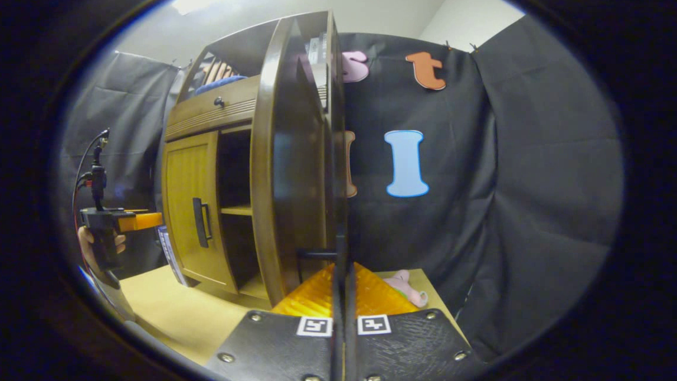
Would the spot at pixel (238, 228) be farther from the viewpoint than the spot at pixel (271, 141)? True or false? true
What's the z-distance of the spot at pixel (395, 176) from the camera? 72.6 centimeters
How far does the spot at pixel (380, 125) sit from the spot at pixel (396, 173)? 23.7 centimeters
